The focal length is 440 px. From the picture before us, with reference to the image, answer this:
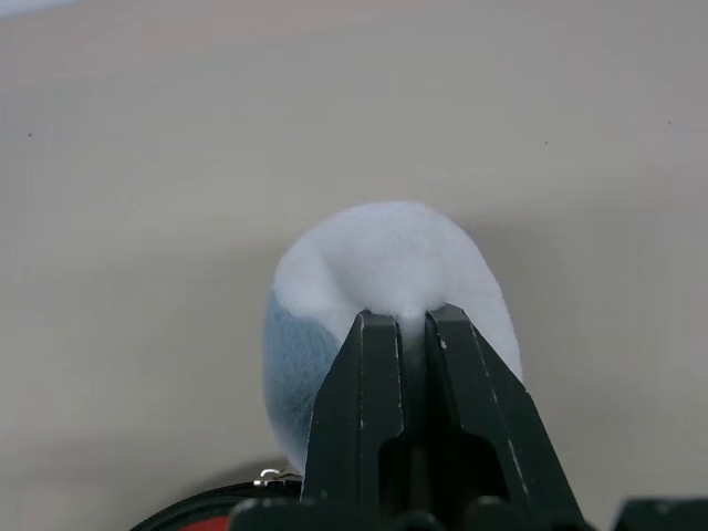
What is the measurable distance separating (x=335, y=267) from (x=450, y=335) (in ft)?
0.115

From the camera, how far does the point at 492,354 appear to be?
0.240ft

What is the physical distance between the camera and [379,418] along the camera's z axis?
0.203ft

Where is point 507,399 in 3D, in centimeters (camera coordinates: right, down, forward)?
(2.4, 2.0, 6.6)

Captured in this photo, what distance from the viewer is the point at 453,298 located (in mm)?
98

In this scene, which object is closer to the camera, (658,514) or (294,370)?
(658,514)

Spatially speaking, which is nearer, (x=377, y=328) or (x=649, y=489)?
(x=377, y=328)

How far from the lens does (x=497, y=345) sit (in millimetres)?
103

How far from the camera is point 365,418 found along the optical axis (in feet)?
0.203

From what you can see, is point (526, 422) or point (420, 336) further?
point (420, 336)

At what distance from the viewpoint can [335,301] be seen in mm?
98

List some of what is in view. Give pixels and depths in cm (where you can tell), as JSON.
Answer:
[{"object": "short metal link", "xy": [267, 479]}, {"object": "small grey-white plush ball", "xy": [381, 271], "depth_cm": 9.7}]

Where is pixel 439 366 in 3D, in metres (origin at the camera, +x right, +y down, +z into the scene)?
(0.015, 0.017, 0.071)

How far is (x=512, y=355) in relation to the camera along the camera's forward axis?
0.107 m

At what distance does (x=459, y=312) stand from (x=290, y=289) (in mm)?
39

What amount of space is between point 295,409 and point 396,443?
4.1 cm

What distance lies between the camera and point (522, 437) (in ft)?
0.200
